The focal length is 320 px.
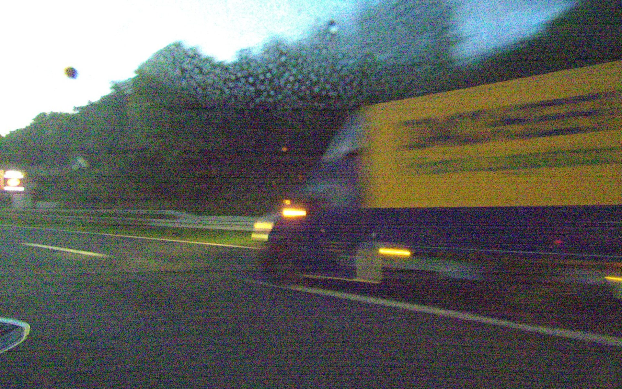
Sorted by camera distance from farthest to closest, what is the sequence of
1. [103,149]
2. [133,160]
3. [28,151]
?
[28,151] → [103,149] → [133,160]

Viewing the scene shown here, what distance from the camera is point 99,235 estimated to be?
15040 mm

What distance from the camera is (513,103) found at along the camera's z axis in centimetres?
399

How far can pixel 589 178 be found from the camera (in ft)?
11.9

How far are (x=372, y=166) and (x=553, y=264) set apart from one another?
2.59 m

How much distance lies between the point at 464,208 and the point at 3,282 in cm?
821

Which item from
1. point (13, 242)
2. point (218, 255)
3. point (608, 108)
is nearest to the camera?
point (608, 108)

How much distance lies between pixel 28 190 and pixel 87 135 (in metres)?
8.07

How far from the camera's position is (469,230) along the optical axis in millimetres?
4205

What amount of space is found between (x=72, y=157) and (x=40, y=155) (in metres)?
4.28

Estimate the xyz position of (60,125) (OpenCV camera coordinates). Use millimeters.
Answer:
(-32750, -9401, 41435)

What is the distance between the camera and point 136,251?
996cm

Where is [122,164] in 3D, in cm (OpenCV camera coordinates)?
(-1565, -283, 2641)

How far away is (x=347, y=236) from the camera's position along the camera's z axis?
5101 millimetres

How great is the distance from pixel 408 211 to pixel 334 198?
1235 mm

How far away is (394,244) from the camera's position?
4.71 m

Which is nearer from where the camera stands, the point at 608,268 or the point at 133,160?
the point at 608,268

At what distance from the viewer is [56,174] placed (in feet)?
112

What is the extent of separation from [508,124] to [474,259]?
72.5 inches

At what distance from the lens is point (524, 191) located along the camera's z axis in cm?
392

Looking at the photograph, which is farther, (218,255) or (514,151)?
(218,255)

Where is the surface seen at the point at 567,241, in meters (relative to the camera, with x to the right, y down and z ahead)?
(2.97, 0.45, 3.69)

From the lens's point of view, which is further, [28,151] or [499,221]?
[28,151]
